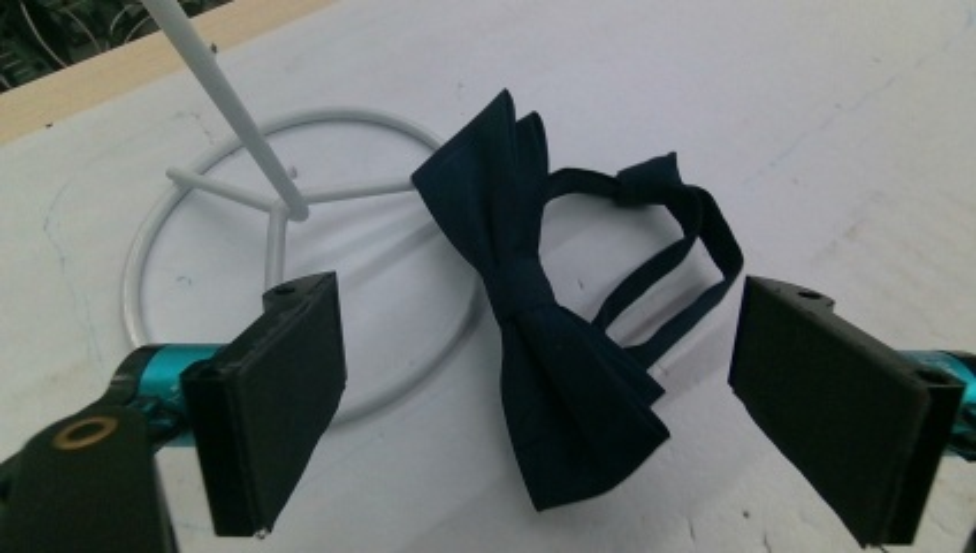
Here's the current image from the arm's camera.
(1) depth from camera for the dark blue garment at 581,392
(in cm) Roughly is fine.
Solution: about 13 centimetres
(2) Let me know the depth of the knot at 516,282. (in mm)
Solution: about 148 millimetres
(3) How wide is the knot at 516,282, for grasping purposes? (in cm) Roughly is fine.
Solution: about 2 centimetres
